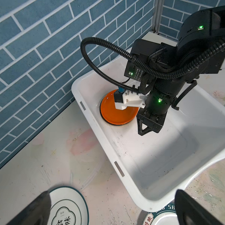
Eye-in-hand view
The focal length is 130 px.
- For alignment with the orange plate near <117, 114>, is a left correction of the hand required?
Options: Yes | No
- No
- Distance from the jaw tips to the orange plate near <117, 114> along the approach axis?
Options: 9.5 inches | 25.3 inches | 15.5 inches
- 15.5 inches
